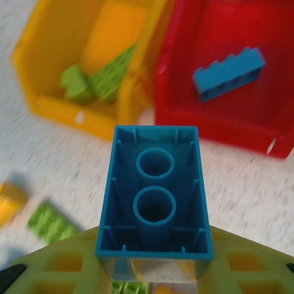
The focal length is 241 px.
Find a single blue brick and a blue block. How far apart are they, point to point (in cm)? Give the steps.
Single blue brick: at (228, 73), depth: about 22.1 cm
Blue block: at (155, 202), depth: about 8.1 cm
Difference in the image plane: about 11.3 cm
Depth difference = 22.1 - 8.1 = 14.0 cm
Distance = sqrt(difference in the image plane^2 + depth difference^2) = sqrt(11.3^2 + 14.0^2) = 18.0 cm
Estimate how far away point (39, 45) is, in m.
0.231
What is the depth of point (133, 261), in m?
0.066
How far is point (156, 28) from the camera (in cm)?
19.7
